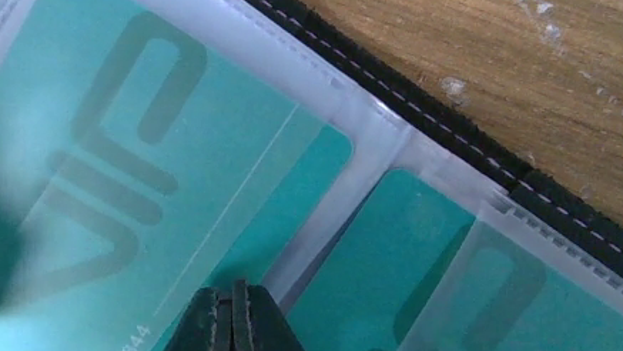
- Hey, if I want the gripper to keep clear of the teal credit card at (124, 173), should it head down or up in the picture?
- Down
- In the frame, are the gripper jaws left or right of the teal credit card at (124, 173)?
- Right
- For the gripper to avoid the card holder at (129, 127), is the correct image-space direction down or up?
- Down
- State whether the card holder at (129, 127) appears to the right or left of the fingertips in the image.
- Left
